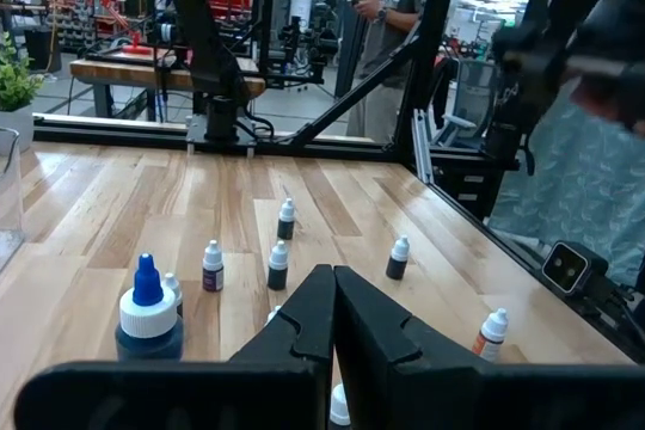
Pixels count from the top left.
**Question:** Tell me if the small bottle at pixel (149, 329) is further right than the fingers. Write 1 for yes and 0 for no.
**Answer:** 0

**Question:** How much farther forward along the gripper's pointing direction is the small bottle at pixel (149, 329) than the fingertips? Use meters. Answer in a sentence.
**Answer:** The forward offset of the small bottle at pixel (149, 329) from the gripper's fingertips along the tool axis is 0.065 m.

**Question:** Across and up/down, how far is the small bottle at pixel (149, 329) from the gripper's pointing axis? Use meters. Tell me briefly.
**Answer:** Go 0.086 m to the left and 0.061 m down.

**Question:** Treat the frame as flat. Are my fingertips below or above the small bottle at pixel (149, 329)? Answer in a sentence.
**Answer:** In the frame, the fingertips are above the small bottle at pixel (149, 329).

